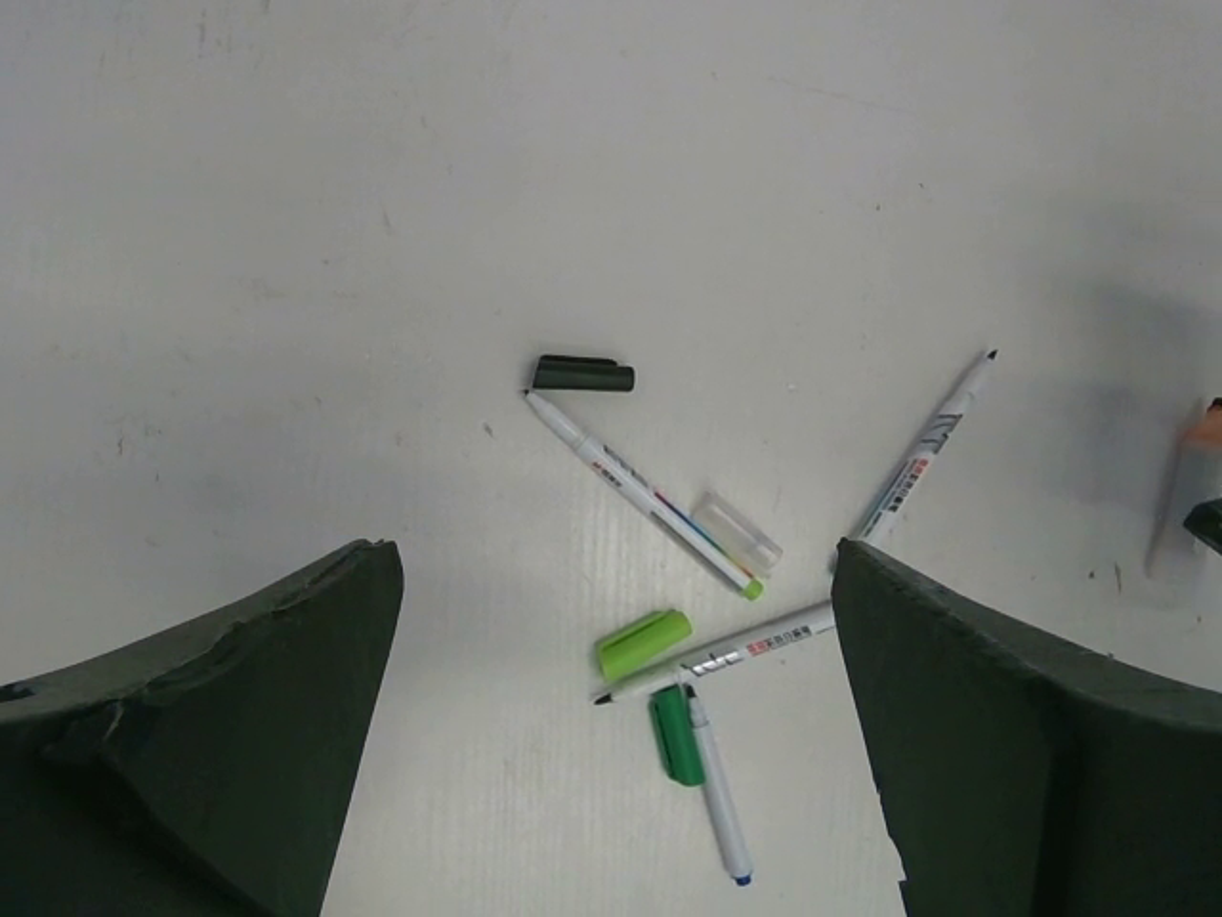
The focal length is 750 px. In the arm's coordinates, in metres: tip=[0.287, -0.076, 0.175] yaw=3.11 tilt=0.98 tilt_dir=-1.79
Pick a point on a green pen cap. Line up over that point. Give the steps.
Green pen cap: at (669, 705)
Spot straight below the gripper: (512, 538)
Offset right in the image ~ 0.064 m
Offset up in the image ~ -0.068 m
Image right, in the arm's axes = (cos(yaw), sin(yaw)) = (cos(3.11), sin(3.11)) = (-1.000, 0.032)
Image up, in the arm's axes = (-sin(yaw), cos(yaw)) = (-0.032, -1.000)
Move = offset right * image right + offset up * image up = 0.064 * (-1.000, 0.032) + (-0.068) * (-0.032, -1.000) = (-0.062, 0.070) m
New position = tip + move = (0.287, -0.076) + (-0.062, 0.070) = (0.225, -0.006) m
Length of the move = sqrt((-0.062)**2 + 0.070**2) = 0.094 m
Lined up to begin with (within 0.02 m)? 0.094 >= 0.02, so no
